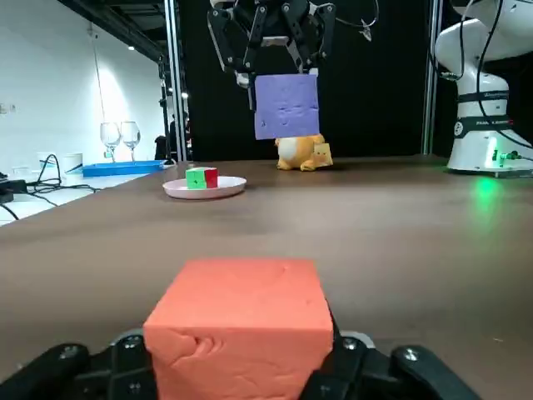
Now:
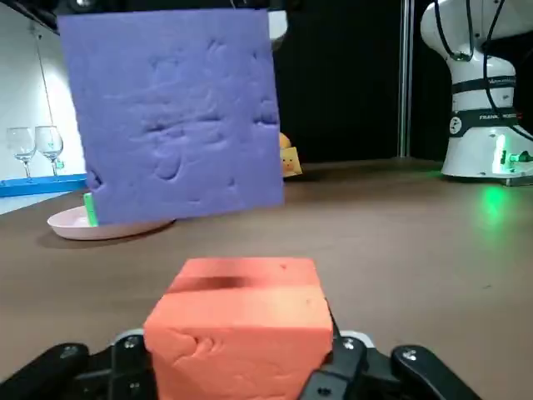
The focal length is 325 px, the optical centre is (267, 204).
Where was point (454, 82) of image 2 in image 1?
[459, 94]
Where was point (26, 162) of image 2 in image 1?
[112, 150]
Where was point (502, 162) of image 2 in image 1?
[494, 159]
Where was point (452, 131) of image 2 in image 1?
[456, 133]
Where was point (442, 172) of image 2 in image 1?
[448, 166]
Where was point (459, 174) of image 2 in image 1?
[459, 168]
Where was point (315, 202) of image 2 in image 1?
[341, 183]
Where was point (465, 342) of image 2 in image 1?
[404, 235]
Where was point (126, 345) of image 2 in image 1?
on the gripper
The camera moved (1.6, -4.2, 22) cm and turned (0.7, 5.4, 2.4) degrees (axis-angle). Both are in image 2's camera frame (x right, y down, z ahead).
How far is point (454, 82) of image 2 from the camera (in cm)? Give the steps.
In image 1: (459, 94)
Lens distortion: small
With the camera's turn undone = (459, 94) rotated by (-0.7, -5.4, -2.4) degrees = (415, 97)
Shift in x = 415 - 454 = -39 px
Pixels from centre = 415 - 267 = 148 px
Depth = (focal length · move right - pixels from centre · move ahead) / shift = (325 · 1.6 - 148 · 22) / (-39) = (520 - 3256) / (-39) = -2736 / (-39) = 70.2 cm
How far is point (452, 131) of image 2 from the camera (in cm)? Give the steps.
In image 1: (456, 133)
Lens distortion: small
With the camera's turn undone = (456, 133) rotated by (-0.7, -5.4, -2.4) degrees = (414, 134)
Shift in x = 414 - 452 = -38 px
Pixels from centre = 414 - 267 = 147 px
Depth = (focal length · move right - pixels from centre · move ahead) / shift = (325 · 1.6 - 147 · 22) / (-38) = (520 - 3234) / (-38) = -2714 / (-38) = 71.4 cm
